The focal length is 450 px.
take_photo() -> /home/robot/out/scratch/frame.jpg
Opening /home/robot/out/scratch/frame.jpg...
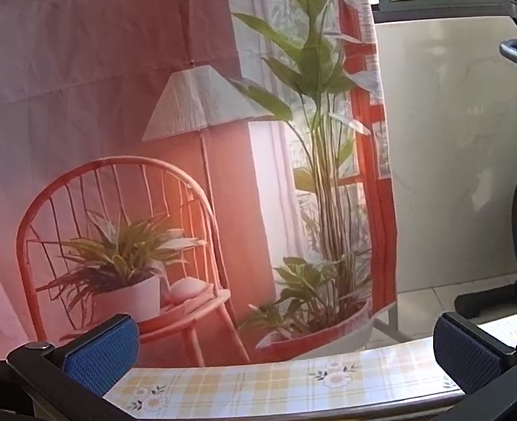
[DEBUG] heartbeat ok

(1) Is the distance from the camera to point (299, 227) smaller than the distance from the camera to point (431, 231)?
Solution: yes
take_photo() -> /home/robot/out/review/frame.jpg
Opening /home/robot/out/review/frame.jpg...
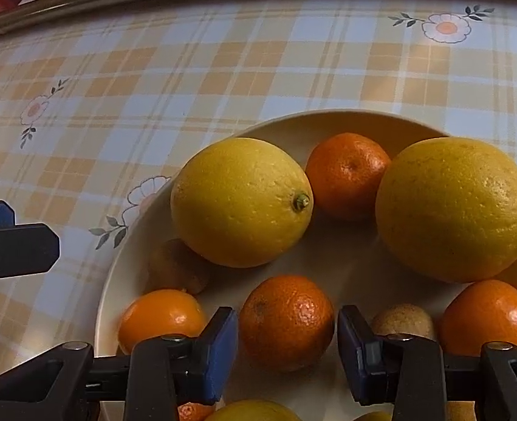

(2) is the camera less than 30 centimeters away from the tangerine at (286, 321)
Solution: yes
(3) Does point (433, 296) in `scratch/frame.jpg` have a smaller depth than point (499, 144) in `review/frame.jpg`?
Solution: no
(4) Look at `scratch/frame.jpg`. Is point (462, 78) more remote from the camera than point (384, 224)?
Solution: yes
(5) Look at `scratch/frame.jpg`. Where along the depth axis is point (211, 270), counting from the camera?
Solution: 95.1 centimeters
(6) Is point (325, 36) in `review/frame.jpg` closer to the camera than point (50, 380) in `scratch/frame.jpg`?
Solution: no
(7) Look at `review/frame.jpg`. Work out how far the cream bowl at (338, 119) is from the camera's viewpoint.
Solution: 20.9 centimeters
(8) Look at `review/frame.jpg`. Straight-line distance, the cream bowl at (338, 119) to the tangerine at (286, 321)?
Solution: 10.7 centimeters
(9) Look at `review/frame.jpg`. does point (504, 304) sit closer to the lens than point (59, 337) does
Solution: yes
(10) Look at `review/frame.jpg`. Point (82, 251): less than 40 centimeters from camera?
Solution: yes
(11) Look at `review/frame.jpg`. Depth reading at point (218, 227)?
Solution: 17.4 centimeters
